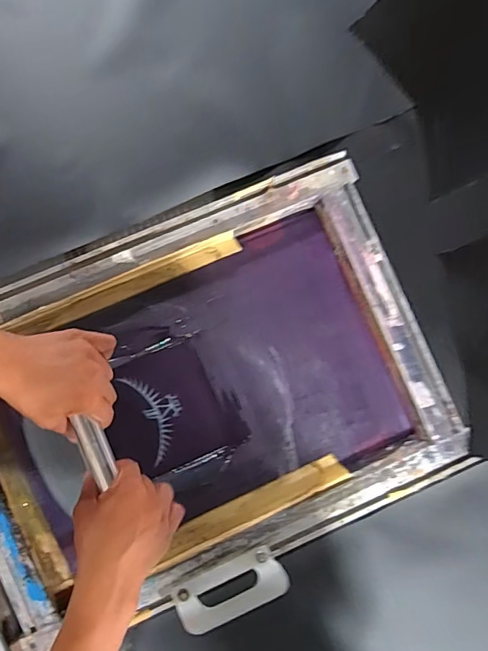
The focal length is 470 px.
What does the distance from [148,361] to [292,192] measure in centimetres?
26.0

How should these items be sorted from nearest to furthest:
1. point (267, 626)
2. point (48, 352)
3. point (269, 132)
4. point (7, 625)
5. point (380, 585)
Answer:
point (48, 352), point (7, 625), point (267, 626), point (380, 585), point (269, 132)

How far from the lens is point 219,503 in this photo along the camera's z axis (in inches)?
21.14

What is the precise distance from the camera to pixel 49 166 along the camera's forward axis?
21.98 inches

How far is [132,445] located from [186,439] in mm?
65

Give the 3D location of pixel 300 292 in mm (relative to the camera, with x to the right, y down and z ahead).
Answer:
(57, -31, 612)

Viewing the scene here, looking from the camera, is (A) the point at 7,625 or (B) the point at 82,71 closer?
(A) the point at 7,625

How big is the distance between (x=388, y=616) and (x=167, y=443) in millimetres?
341

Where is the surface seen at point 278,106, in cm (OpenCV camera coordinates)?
(2.8, -25.9, 65.6)

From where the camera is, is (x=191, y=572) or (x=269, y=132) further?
(x=269, y=132)

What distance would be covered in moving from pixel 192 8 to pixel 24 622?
0.74 meters

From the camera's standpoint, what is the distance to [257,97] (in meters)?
0.65

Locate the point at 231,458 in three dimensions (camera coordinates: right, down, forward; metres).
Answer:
(-0.020, 0.163, 0.554)

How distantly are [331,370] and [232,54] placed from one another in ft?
1.32

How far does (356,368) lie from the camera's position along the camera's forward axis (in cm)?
61.3

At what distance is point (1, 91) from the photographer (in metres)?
0.56

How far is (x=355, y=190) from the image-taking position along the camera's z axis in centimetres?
63.9

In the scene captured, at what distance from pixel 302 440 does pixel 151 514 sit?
0.793 ft

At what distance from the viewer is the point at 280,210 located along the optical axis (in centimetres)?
60.8

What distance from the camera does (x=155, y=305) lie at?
22.09 inches

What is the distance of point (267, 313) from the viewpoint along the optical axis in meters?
0.60

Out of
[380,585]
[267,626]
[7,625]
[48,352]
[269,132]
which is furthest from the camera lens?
[269,132]

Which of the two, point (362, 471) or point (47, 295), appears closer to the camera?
point (47, 295)
